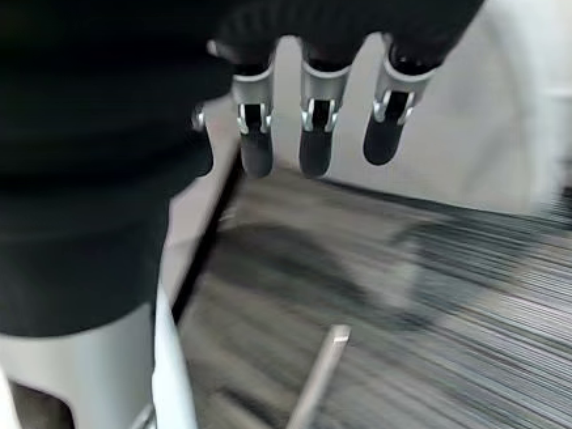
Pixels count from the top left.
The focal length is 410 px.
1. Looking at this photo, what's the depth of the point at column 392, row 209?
725 millimeters
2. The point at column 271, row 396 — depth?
700 millimeters
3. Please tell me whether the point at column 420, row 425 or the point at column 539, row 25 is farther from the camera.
the point at column 420, row 425
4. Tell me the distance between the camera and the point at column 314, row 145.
185 millimeters
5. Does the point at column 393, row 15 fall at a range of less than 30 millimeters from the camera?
no
